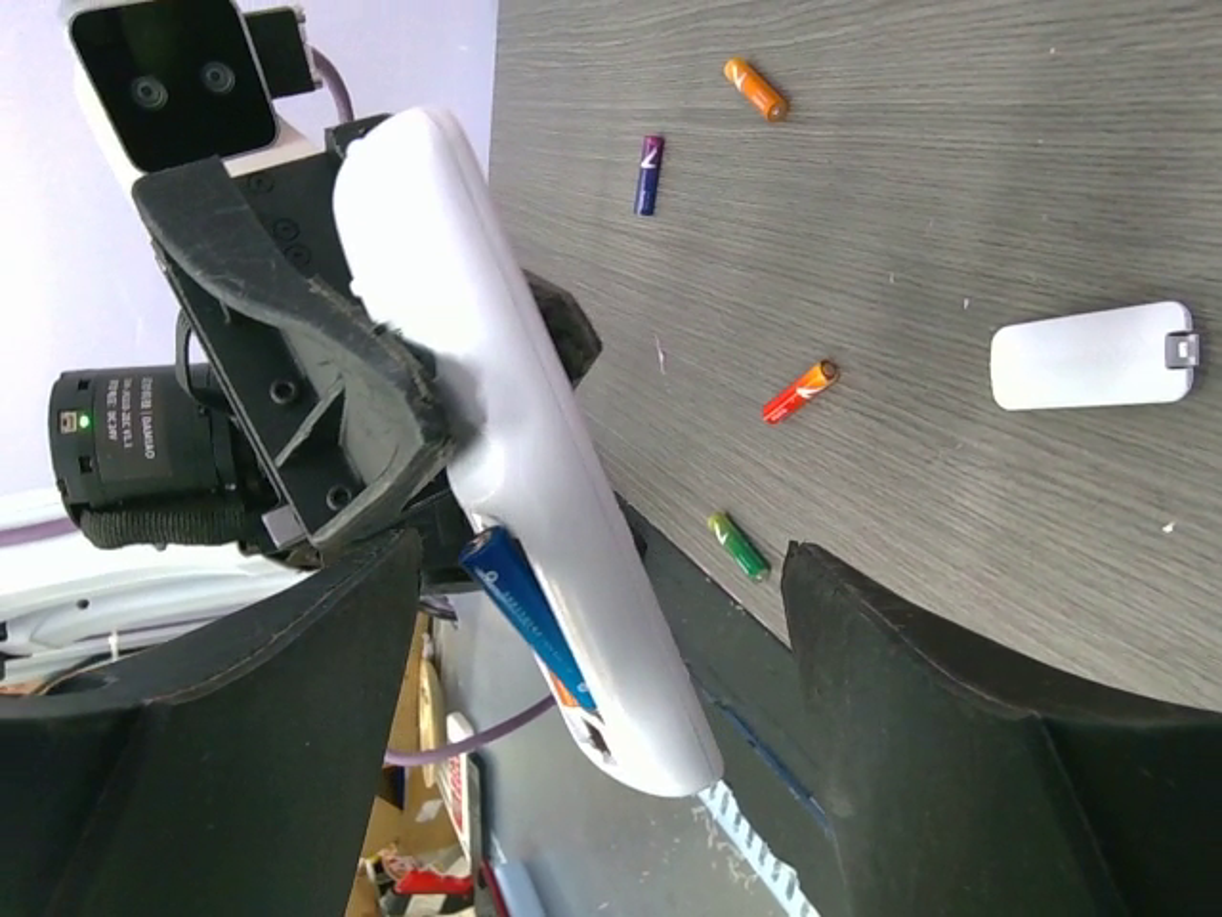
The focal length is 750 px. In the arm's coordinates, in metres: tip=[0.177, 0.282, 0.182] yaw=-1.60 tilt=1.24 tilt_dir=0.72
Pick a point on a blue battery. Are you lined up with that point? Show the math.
Blue battery: at (526, 602)
Where the gripper would land, going straight down: (1092, 494)
Gap right in the picture ≈ 0.002 m
Gap up in the picture ≈ -0.009 m
Picture right, in the arm's axes = (cos(yaw), sin(yaw)) = (cos(-1.60), sin(-1.60)) = (-0.029, -1.000)
Picture up, in the arm's axes = (-sin(yaw), cos(yaw)) = (1.000, -0.029)
Move = gap right · picture right + gap up · picture up = 0.002 · (-0.029, -1.000) + (-0.009) · (1.000, -0.029) = (-0.009, -0.002) m
Goal = tip + move = (0.177, 0.282) + (-0.009, -0.002) = (0.168, 0.280) m
Length of the move = √((-0.009)² + (-0.002)²) = 0.009 m
Lined up (within 0.02 m)? 0.009 < 0.02, so yes
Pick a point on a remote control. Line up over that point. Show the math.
Remote control: at (501, 409)
Where the gripper would land, going straight down: (1092, 494)
Gap right in the picture ≈ 0.011 m (measured in the arm's xy plane; from this camera angle, the point appears left of the landing spot)
Gap up in the picture ≈ 0.028 m
Picture right, in the arm's axes = (cos(yaw), sin(yaw)) = (cos(-1.60), sin(-1.60)) = (-0.029, -1.000)
Picture up, in the arm's axes = (-sin(yaw), cos(yaw)) = (1.000, -0.029)
Move = gap right · picture right + gap up · picture up = 0.011 · (-0.029, -1.000) + 0.028 · (1.000, -0.029) = (0.028, -0.012) m
Goal = tip + move = (0.177, 0.282) + (0.028, -0.012) = (0.205, 0.270) m
Length of the move = √(0.028² + (-0.012)²) = 0.030 m
Lined up to begin with (within 0.02 m)? 0.030 ≥ 0.02, so no
